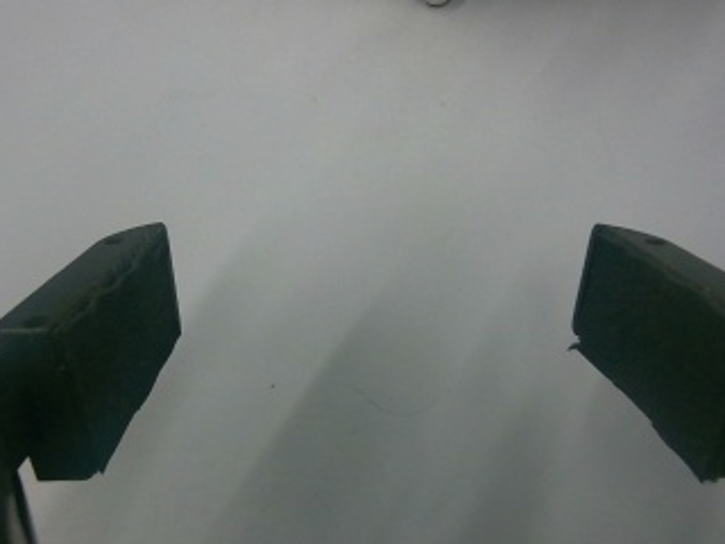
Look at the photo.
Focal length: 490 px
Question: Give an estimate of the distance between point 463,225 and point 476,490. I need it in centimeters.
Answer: 7.0 cm

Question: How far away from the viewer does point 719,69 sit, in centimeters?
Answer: 15.5 cm

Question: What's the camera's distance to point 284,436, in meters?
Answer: 0.121 m

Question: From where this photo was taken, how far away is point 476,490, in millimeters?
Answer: 110 mm

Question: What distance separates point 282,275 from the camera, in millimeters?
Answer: 142 mm

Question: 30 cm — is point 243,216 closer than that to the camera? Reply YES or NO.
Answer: YES

